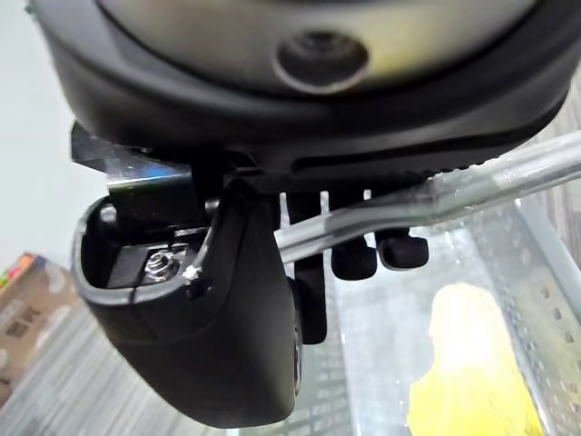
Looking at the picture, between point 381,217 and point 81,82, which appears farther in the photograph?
point 381,217

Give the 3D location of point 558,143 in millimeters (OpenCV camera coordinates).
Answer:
(97, -29, 101)

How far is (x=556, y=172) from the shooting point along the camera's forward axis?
0.101 m

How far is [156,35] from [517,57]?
5.6 centimetres

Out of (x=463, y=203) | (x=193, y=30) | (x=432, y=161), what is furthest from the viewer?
(x=463, y=203)

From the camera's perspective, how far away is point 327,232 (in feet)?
0.349

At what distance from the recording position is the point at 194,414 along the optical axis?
67 mm

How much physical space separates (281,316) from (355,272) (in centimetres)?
5.5

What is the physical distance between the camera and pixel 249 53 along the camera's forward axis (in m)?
0.041

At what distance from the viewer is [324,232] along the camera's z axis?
0.106 meters

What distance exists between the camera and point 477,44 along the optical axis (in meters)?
0.042

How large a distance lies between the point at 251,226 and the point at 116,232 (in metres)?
0.029

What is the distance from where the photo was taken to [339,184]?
0.087 metres

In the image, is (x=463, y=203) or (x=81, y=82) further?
(x=463, y=203)

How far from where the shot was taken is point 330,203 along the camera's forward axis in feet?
0.360

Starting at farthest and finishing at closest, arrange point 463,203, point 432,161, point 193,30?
1. point 463,203
2. point 432,161
3. point 193,30

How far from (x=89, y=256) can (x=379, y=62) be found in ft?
0.207

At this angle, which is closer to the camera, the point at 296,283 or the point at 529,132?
the point at 529,132

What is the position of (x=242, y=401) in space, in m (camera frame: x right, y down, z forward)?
(-0.013, 0.044, 0.068)

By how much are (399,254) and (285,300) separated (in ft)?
0.185

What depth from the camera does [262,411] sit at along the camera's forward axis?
7.4 cm

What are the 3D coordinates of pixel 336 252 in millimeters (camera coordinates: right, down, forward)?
(17, 13, 120)

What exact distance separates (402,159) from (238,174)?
0.124 feet
